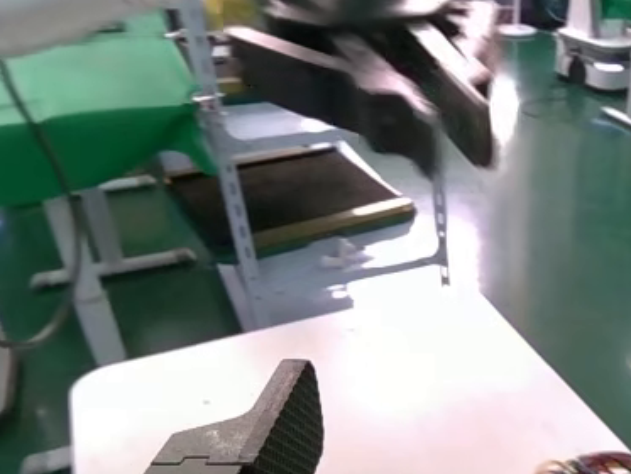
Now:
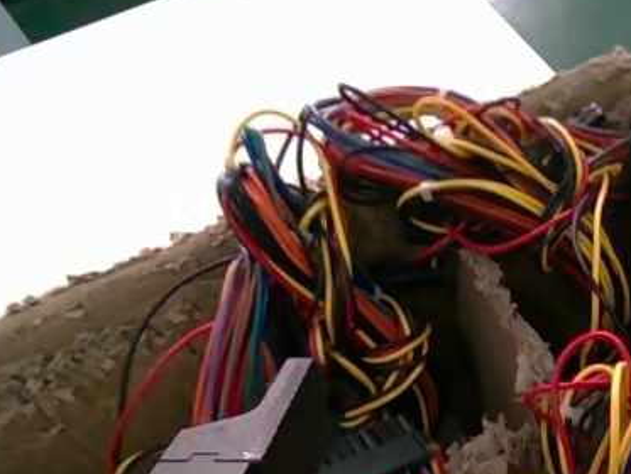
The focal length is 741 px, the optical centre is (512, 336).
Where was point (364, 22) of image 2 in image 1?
[449, 363]
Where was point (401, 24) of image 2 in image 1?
[478, 367]
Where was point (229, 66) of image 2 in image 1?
[342, 384]
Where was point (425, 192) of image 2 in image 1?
out of view
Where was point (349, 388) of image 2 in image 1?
out of view
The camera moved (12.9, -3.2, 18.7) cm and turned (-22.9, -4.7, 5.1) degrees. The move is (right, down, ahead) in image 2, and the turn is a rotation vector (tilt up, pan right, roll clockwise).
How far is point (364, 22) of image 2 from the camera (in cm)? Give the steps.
In image 1: (449, 363)
Lens distortion: small
With the camera's turn undone = (449, 363) rotated by (22.9, 4.7, -5.1) degrees = (497, 58)
Shift in x = 497 - 364 = 133 px
Pixels from centre = 497 - 512 = -15 px
Depth = (focal length * move right - pixels from centre * move ahead) / shift = (741 * 12.9 - (-15) * 18.7) / 133 = (9558.9 - (-280.5)) / 133 = 9839.4 / 133 = 74.0 cm
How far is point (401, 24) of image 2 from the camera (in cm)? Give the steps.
In image 1: (478, 367)
Lens distortion: small
With the camera's turn undone = (478, 367) rotated by (22.9, 4.7, -5.1) degrees = (528, 60)
Shift in x = 528 - 401 = 127 px
Pixels from centre = 528 - 512 = 16 px
Depth = (focal length * move right - pixels from centre * move ahead) / shift = (741 * 12.9 - 16 * 18.7) / 127 = (9558.9 - 299.2) / 127 = 9259.7 / 127 = 72.9 cm
